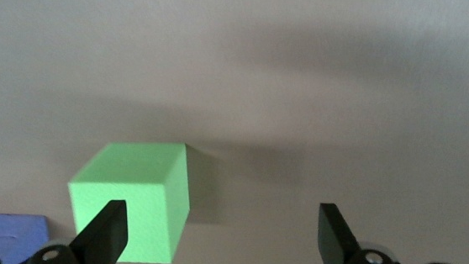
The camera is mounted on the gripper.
Question: Side offset from my fingertips to the purple block at (8, 237)?
1. right: 17.5 cm
2. left: 17.5 cm
Answer: 2.

Question: How far the fingers are from the green block at (144, 176)?
1. 3.7 cm
2. 2.0 cm
3. 1.1 cm
4. 6.8 cm
Answer: 4.

Question: From the fingertips, how far forward (along the gripper axis) is the purple block at (8, 237)?
1. 8.5 cm
2. 3.1 cm
3. 5.1 cm
Answer: 1.

Question: For the hand to aim right at the purple block at (8, 237), up or down according to its camera?
1. up
2. down
Answer: 2.

